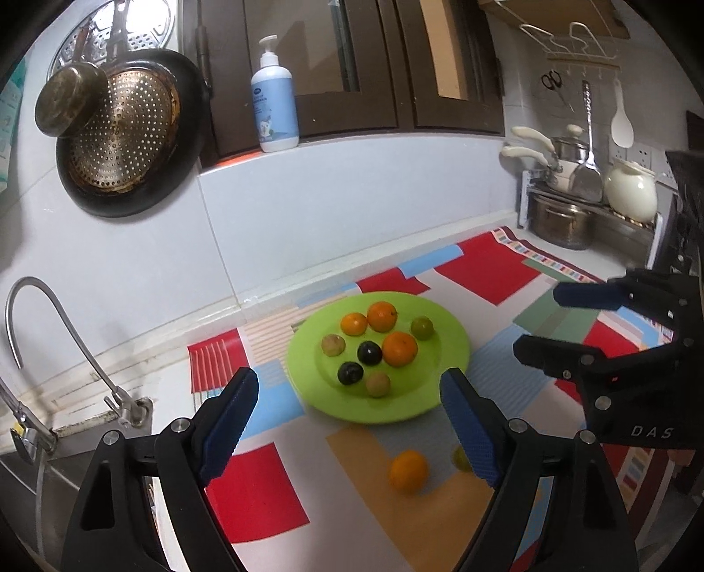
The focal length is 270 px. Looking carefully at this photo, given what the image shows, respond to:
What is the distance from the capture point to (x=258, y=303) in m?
0.389

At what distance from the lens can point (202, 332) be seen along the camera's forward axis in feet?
1.181

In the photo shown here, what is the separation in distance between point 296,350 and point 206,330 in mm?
153

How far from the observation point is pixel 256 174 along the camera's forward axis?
31.7 cm

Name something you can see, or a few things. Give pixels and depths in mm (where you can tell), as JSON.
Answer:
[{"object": "faucet", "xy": [75, 336]}, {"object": "pan", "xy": [127, 137]}, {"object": "soap bottle", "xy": [273, 101], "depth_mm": 281}, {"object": "green plate", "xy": [449, 352], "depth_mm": 294}, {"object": "loose green fruit", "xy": [461, 458]}]

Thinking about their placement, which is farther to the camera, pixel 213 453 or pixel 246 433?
pixel 246 433

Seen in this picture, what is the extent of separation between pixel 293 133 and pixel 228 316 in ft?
0.921

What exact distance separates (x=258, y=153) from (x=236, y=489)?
405 millimetres

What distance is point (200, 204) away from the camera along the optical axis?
29.9 cm

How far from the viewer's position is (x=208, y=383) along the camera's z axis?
30.1 centimetres

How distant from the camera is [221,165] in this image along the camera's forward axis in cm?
30.4

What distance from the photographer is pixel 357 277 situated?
1.470 ft

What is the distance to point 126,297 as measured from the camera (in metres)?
0.292

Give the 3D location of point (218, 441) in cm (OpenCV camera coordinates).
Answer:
(-4.1, 4.6, 7.0)

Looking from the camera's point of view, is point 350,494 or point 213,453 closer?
point 213,453

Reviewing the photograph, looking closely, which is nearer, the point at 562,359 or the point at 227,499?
the point at 562,359

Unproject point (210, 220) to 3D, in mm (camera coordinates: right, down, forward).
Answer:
(-183, -104, 315)

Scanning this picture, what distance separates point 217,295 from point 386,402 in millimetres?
278
